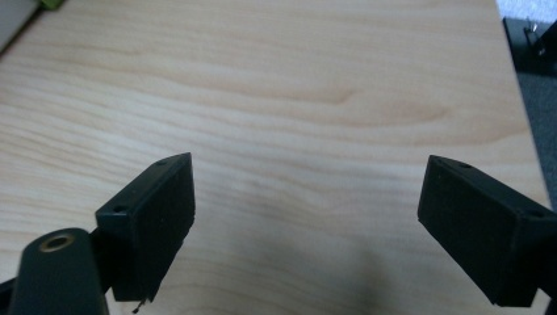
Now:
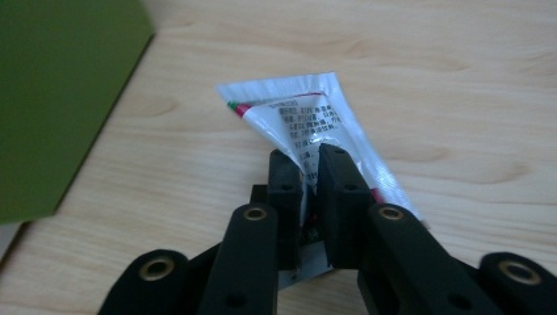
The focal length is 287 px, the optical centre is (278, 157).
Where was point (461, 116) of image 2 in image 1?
out of view
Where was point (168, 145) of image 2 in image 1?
out of view
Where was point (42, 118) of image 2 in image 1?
out of view
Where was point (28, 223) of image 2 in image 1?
[39, 14]
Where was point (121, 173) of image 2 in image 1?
out of view
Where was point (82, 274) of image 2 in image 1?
[74, 34]
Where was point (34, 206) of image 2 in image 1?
out of view
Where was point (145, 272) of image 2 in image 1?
on the gripper
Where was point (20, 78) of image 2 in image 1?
out of view
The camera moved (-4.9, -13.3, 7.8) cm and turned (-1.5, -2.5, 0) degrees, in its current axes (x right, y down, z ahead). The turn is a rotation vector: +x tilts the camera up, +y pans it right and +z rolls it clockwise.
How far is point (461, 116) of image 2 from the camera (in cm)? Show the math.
In image 1: out of view, so can't triangulate
Depth by eye: about 14.1 cm
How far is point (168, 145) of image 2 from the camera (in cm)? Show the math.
In image 1: out of view, so can't triangulate
Depth by eye: about 13.9 cm
